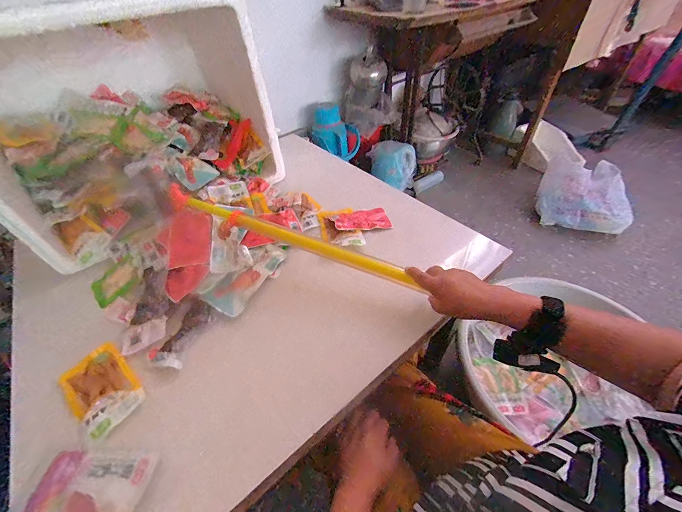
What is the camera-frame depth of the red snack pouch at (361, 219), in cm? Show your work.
Edge pixels: (333, 222), (388, 218)
Physical span parallel to the image plane ≈ 12.3 cm
Span in pixels = √((388 − 333)² + (222 − 218)²) = 55 px
Focal length ≈ 290 px
Depth = focal length × physical span ÷ span in pixels = 290 × 12.3 ÷ 55 = 64.9 cm
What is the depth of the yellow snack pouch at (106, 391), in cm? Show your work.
Edge pixels: (81, 360), (123, 421)
Physical span parallel to the image plane ≈ 10.7 cm
Span in pixels = √((123 − 81)² + (421 − 360)²) = 74 px
Depth = focal length × physical span ÷ span in pixels = 290 × 10.7 ÷ 74 = 41.9 cm
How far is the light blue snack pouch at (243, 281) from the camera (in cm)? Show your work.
Edge pixels: (214, 309), (282, 247)
Physical span parallel to the image plane ≈ 17.2 cm
Span in pixels = √((282 − 214)² + (309 − 247)²) = 92 px
Depth = focal length × physical span ÷ span in pixels = 290 × 17.2 ÷ 92 = 54.2 cm
